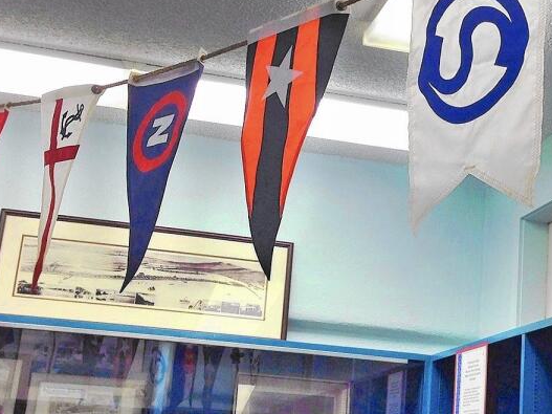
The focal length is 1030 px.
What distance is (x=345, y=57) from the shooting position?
367 cm

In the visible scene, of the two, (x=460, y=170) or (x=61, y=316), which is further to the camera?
(x=61, y=316)

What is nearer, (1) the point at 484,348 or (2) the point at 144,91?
(2) the point at 144,91

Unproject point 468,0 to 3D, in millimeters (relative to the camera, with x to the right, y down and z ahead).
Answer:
(349, -376, 1844)

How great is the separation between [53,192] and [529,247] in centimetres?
202

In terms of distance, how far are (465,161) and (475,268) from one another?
116 inches

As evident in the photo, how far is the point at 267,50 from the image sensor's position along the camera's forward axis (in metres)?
2.41

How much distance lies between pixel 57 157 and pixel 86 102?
184 mm

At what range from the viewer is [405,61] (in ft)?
12.0

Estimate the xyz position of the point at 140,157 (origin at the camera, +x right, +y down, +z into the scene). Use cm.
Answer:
(-35, -13, 274)

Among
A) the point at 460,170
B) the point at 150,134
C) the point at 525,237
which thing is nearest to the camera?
the point at 460,170

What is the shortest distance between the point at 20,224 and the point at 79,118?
57.7 inches

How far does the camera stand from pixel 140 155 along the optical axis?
275cm

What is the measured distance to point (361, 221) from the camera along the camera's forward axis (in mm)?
4624

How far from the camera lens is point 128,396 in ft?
12.9

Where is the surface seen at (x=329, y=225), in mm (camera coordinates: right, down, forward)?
(239, 84, 4597)

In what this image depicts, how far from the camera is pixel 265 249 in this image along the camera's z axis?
88.9 inches

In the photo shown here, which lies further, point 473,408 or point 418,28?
point 473,408

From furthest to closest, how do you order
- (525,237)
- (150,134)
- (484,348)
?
(525,237), (484,348), (150,134)

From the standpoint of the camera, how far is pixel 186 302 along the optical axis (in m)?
4.37

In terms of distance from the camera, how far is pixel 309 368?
405cm

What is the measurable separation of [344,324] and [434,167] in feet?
9.04

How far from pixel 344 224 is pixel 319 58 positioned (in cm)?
236
